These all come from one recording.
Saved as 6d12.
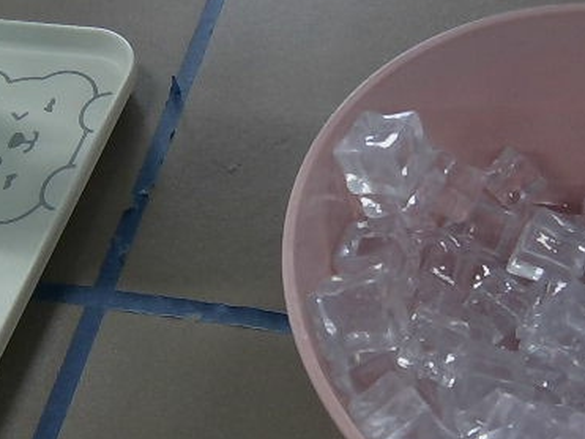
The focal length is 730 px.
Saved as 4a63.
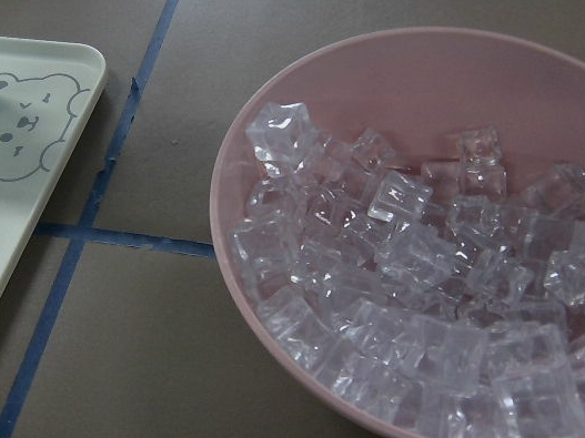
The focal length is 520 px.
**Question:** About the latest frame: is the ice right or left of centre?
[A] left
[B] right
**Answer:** B

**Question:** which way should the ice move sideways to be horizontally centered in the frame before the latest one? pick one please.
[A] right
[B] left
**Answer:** B

